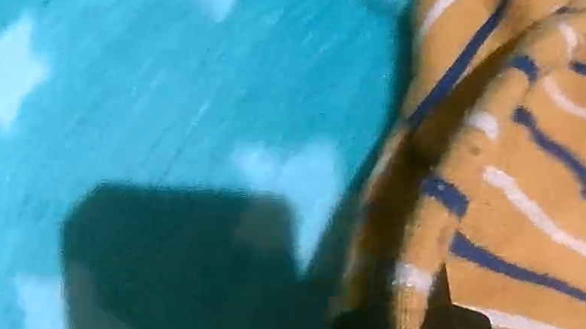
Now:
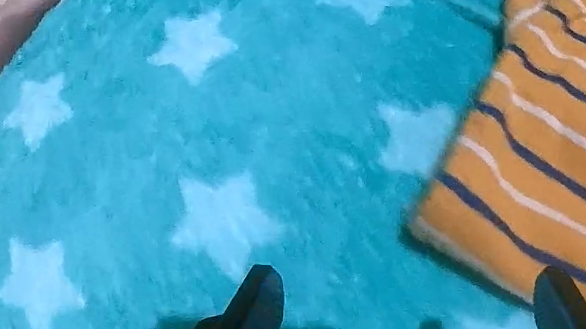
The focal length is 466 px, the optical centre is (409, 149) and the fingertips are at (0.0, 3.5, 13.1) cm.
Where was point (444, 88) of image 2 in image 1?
[321, 118]
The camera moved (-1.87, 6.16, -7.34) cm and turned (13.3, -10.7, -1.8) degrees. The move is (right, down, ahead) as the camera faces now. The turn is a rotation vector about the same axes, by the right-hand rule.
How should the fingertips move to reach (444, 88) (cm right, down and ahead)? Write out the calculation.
Match in image 1: (321, 118)
Lens distortion: small
With the camera's turn undone = (321, 118) rotated by (-13.3, 10.7, 1.8) degrees = (408, 225)
Shift in y = 225 − 88 = 137 px
Pixels from centre = 225 − 149 = 76 px
Depth = (focal length × move down − pixels from centre × move ahead) ÷ shift = (466 × 6.16 − 76 × (-7.34)) ÷ 137 = (2870.56 − (-557.84)) ÷ 137 = 3428.4 ÷ 137 = 25.0 cm
Right of the camera = (x − centre x) × depth ÷ focal length = (444 − 409) × 25.0 ÷ 466 = 1.9 cm
Down from the camera = (y − centre y) × depth ÷ focal length = (88 − 149) × 25.0 ÷ 466 = -3.3 cm
Offset = (right, down, depth) − fingertips = (1.9, -3.3, 25.0) − (0.0, 3.5, 13.1) = (1.9, -6.8, 11.9) cm
Between the fingers? no
